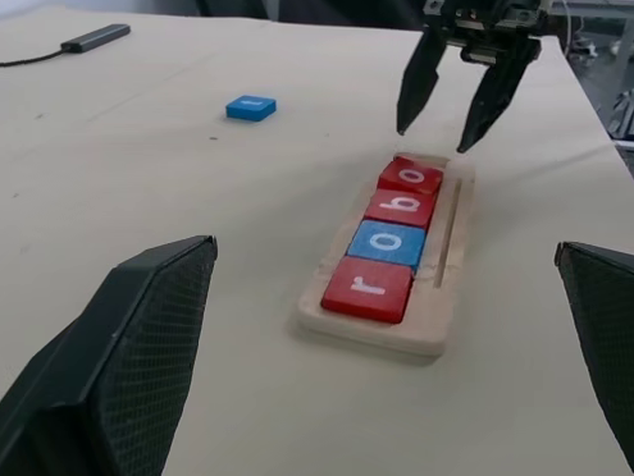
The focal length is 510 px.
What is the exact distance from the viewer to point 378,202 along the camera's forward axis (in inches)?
10.97

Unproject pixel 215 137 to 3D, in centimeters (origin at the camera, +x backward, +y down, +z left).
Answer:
(-39.4, -7.8, 7.7)

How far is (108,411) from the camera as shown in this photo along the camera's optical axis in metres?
0.062

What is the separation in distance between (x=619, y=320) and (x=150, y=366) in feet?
0.236

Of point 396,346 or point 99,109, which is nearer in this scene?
point 396,346

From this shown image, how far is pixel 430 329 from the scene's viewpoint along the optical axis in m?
0.202

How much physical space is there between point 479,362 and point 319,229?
0.121 m

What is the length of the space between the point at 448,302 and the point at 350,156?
0.174 metres

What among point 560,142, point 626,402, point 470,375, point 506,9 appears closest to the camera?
point 626,402

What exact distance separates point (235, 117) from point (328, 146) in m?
0.096

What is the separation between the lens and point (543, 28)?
27.7 cm

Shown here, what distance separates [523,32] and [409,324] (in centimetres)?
18.5

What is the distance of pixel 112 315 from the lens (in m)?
0.068

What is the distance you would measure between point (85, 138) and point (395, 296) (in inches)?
11.63

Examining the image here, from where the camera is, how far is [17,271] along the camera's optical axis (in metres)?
0.257

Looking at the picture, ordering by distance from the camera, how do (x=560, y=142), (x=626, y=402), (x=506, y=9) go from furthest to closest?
(x=560, y=142), (x=506, y=9), (x=626, y=402)

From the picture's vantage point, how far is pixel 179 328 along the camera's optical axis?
0.085 meters

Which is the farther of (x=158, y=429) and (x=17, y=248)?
(x=17, y=248)

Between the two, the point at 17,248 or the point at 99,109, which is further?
the point at 99,109

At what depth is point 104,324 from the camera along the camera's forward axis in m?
0.067

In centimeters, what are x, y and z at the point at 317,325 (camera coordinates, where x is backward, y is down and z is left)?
(-21.3, 3.7, 0.0)

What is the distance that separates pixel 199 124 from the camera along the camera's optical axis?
0.417 metres

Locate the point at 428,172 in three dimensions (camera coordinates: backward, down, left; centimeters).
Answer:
(-30.2, -4.0, -6.8)
